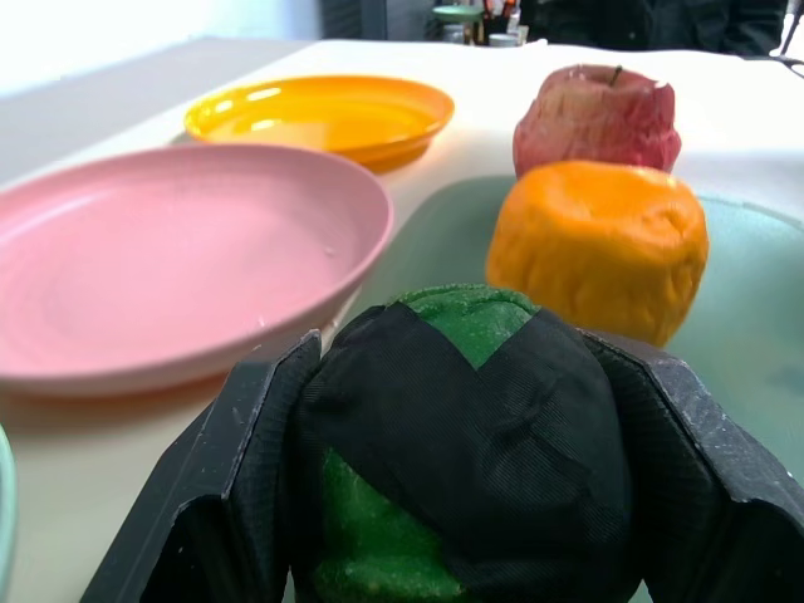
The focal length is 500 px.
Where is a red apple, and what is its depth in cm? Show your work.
Pixel: (593, 112)
Opposite edges: (520, 122), (673, 116)
Span in the image = √((673 - 520)² + (122 - 116)²) = 153 px
Actual span ≈ 6.7 cm
Distance = focal length × actual span / span in the image = 500 × 6.7 / 153 = 21.9 cm
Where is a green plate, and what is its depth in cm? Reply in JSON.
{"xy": [6, 461], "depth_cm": 12.6}
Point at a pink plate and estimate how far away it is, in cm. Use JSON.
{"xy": [152, 264], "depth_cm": 21.9}
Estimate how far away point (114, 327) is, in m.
0.182
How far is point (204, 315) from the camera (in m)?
0.188
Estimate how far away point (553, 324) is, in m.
0.075
